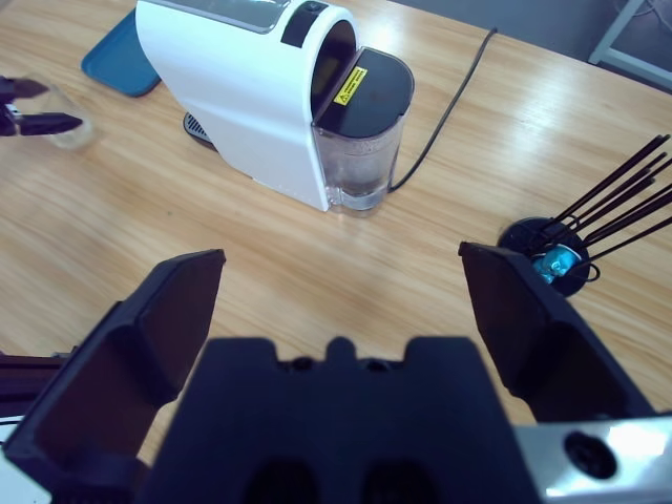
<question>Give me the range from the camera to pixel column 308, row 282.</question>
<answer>41.1 centimeters</answer>
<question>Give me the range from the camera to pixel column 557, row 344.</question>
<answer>7.2 centimeters</answer>
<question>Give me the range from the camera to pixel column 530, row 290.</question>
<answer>7.9 centimeters</answer>
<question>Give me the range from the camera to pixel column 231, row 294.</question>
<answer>41.2 centimeters</answer>
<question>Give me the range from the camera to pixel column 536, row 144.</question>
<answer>45.1 centimeters</answer>
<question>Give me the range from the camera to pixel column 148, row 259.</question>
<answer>43.4 centimeters</answer>
